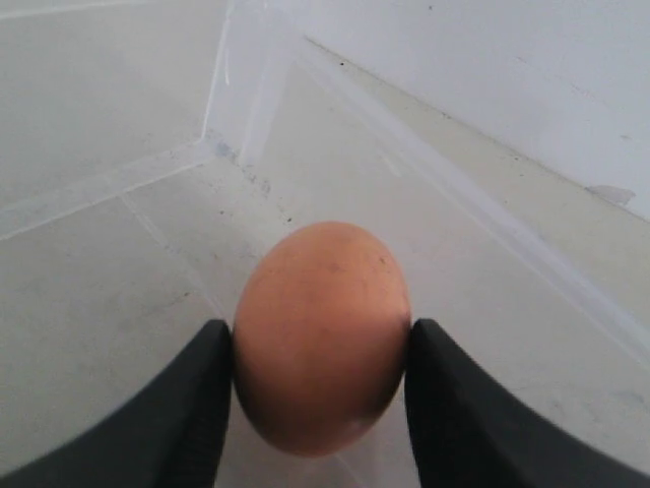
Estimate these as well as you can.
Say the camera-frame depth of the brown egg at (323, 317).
4.0 inches
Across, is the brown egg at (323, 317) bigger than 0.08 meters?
Nope
